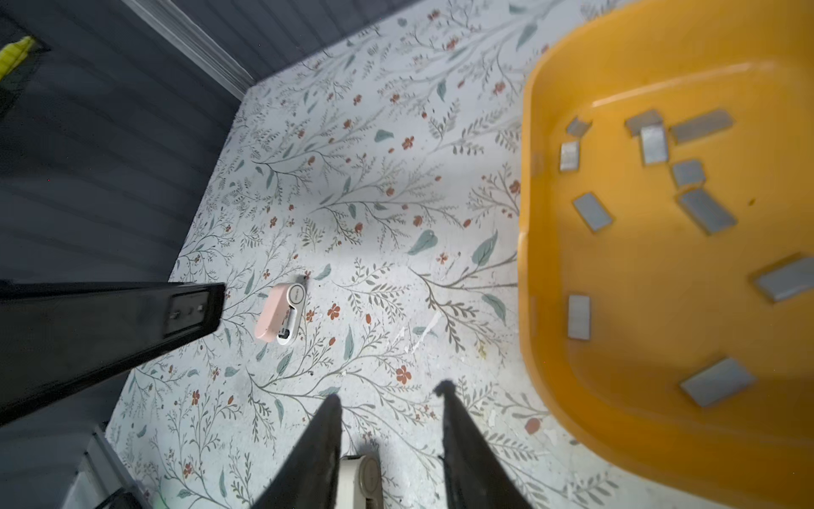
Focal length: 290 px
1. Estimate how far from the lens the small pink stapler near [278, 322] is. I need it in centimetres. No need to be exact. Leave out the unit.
31
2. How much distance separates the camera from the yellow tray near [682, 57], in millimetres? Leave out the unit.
193
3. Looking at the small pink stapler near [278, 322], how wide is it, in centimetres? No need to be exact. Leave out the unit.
4
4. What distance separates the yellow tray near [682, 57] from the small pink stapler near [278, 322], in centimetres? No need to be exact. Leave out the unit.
40
